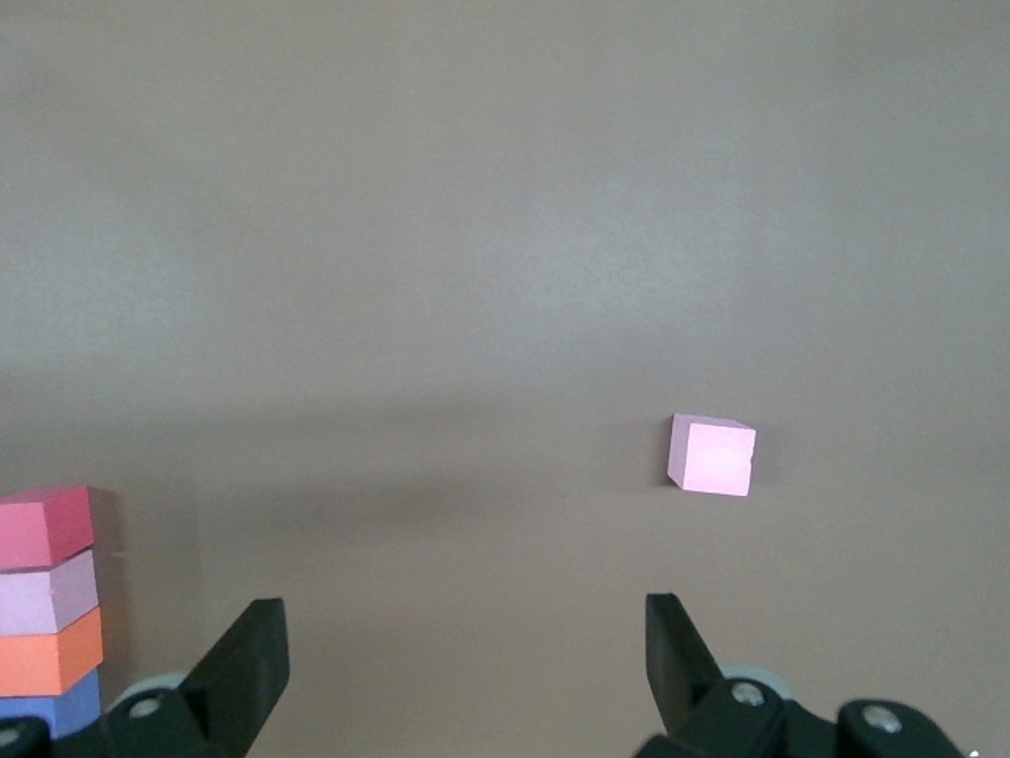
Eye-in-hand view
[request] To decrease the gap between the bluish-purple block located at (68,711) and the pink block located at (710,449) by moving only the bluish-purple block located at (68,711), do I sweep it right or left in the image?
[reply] right
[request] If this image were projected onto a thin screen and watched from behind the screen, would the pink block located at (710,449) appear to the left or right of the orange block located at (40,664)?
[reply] left
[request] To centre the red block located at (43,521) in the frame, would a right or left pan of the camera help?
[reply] left
